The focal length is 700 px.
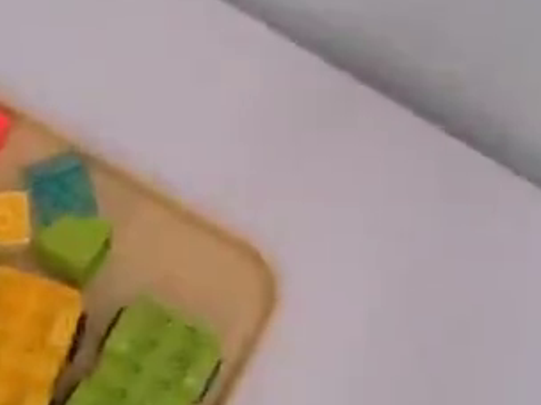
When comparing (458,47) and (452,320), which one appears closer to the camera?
(452,320)

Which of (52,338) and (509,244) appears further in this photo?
(509,244)

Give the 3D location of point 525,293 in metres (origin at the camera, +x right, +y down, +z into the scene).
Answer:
(0.162, 0.060, 0.471)

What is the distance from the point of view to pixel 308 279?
43.0 centimetres

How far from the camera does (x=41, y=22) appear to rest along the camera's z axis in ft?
1.531

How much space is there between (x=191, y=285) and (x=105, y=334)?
0.063 m

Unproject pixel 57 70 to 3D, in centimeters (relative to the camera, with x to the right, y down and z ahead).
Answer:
(-14.1, -8.8, 45.2)

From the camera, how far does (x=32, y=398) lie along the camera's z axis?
12.65 inches

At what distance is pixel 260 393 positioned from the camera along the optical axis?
1.271 ft

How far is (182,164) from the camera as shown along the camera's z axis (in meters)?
0.444

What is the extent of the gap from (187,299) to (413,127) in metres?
0.215

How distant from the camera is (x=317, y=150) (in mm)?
479

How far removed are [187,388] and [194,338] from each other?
0.086ft

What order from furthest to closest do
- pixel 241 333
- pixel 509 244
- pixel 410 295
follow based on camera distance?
pixel 509 244
pixel 410 295
pixel 241 333

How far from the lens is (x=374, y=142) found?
0.496 m

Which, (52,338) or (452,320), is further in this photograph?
(452,320)

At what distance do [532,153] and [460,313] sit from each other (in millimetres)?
146

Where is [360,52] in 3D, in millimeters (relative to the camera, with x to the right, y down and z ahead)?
(63, -109, 530)

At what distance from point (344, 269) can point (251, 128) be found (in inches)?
4.42

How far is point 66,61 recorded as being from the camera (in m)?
0.457

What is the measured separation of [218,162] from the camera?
0.452m

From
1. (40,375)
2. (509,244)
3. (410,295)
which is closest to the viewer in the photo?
(40,375)

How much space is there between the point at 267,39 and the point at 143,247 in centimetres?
19.5
